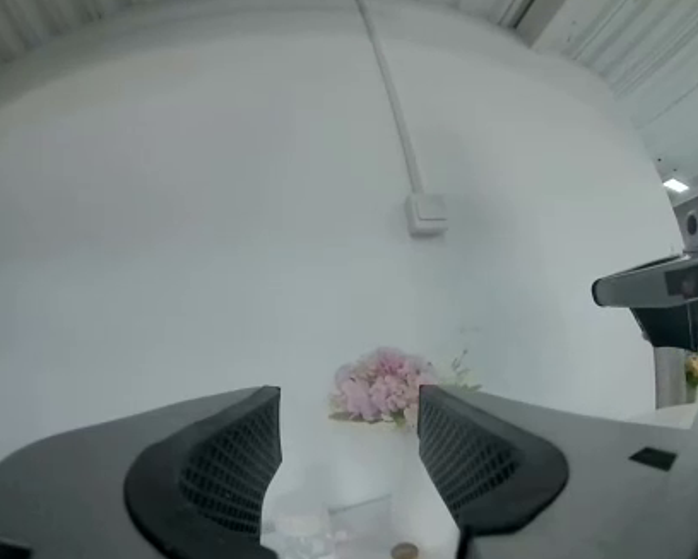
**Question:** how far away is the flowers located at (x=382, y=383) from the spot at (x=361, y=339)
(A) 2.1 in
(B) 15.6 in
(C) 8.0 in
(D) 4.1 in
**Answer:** C

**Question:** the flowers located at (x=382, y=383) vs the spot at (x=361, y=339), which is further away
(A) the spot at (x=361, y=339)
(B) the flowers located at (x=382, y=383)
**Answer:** A

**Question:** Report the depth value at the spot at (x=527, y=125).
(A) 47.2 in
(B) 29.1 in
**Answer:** B

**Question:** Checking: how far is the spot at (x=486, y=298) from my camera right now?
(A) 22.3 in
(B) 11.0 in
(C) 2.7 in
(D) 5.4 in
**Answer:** A

